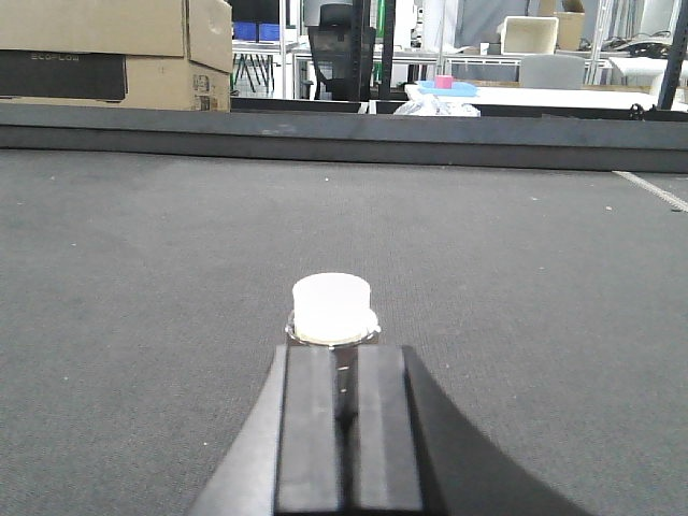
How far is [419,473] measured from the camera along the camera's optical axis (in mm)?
79

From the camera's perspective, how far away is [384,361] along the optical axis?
10.4 centimetres

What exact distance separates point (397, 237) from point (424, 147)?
0.346 m

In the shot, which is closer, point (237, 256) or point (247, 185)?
point (237, 256)

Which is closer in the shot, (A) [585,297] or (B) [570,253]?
(A) [585,297]

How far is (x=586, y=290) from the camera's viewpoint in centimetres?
50.8

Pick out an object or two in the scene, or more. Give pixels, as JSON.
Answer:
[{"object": "white table", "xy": [538, 97]}, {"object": "pink block", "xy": [443, 82]}, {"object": "black office chair", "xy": [339, 54]}]

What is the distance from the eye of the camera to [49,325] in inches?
17.12

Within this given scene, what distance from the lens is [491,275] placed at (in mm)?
535

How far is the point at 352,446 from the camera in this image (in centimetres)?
8.5

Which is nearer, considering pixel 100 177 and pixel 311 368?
pixel 311 368

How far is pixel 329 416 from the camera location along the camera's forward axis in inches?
3.56

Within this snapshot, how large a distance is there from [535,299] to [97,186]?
61.5cm

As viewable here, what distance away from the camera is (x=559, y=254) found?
58.9 centimetres

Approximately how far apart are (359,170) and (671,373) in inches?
23.29

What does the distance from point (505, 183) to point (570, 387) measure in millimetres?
513

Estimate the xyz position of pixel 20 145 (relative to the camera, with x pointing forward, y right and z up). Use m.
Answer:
(0.968, -0.576, 0.172)

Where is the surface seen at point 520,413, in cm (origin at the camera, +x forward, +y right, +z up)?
(34.6, 11.3, -11.0)
